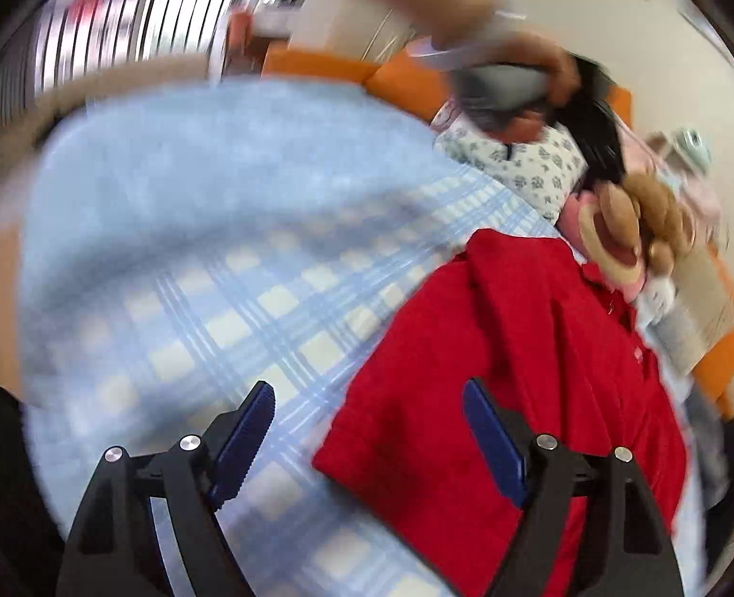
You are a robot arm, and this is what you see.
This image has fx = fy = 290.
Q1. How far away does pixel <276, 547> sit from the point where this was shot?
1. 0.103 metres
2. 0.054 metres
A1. 1

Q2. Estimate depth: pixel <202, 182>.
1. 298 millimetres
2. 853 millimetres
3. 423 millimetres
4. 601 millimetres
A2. 1

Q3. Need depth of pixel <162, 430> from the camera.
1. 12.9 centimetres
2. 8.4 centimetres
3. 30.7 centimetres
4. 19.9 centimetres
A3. 1

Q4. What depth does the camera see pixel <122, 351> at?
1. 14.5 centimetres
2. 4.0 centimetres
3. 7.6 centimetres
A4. 1

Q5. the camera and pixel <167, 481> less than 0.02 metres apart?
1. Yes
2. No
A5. 2

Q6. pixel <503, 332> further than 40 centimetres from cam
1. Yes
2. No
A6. 2

